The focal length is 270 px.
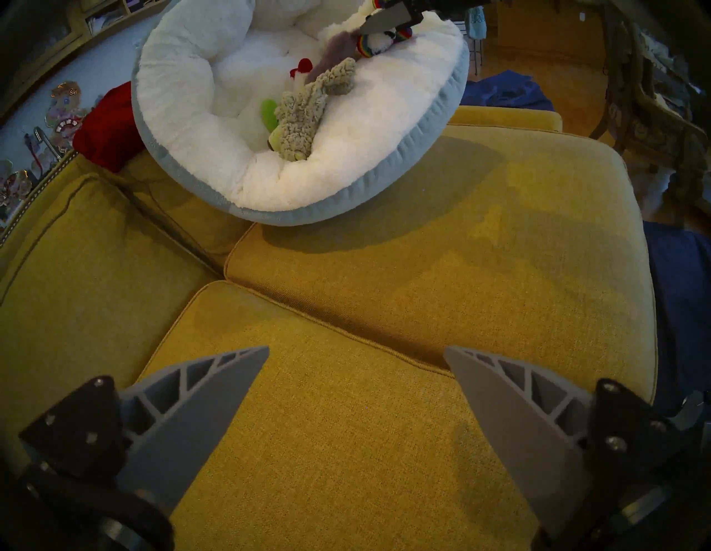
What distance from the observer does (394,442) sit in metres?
0.243

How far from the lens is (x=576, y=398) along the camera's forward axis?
0.059m

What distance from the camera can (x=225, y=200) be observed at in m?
0.342

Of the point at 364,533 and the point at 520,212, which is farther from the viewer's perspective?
the point at 520,212

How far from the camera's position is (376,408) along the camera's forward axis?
268 millimetres

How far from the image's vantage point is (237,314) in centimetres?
37.8

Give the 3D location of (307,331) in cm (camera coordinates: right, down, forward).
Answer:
(-6.1, 7.2, 35.1)

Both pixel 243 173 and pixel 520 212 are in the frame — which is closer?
pixel 243 173

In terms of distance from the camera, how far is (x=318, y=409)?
10.85 inches

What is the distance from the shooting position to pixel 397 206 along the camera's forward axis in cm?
42.9

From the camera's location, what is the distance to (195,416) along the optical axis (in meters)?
0.069

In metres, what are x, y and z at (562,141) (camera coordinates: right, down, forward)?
(0.420, -0.273, 0.472)

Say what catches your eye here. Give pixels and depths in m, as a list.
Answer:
- sofa cushion [345,442]: 0.250 m

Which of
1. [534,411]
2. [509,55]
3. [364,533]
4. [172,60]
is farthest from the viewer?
[509,55]

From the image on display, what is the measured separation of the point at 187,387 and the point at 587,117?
3060 millimetres

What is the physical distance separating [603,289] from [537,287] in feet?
0.293

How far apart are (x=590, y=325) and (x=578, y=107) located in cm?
292.2

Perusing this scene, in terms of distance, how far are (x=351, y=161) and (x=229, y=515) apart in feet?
1.312
